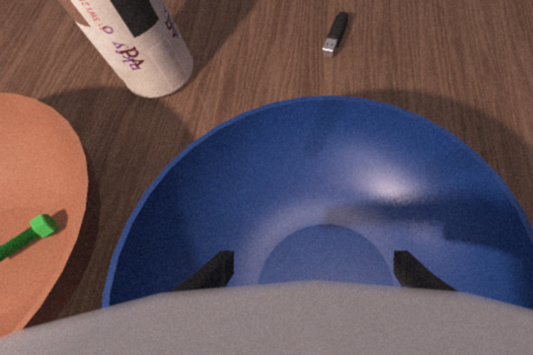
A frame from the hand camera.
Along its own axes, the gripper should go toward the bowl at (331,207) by 10 millimeters right and 10 millimeters up.
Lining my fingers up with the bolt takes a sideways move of 162 millimeters left.
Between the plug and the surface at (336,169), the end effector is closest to the surface at (336,169).
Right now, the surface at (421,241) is 77 millimeters from the gripper tips.
